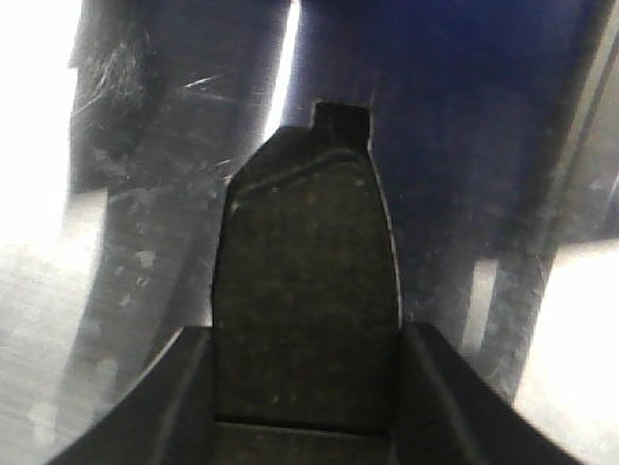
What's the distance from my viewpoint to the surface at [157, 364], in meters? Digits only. 0.099
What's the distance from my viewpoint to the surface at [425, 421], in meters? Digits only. 0.102
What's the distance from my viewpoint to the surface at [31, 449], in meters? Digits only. 0.343
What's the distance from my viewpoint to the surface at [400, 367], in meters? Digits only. 0.118
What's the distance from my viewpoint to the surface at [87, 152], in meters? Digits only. 0.402
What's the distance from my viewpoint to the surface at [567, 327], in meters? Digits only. 0.339
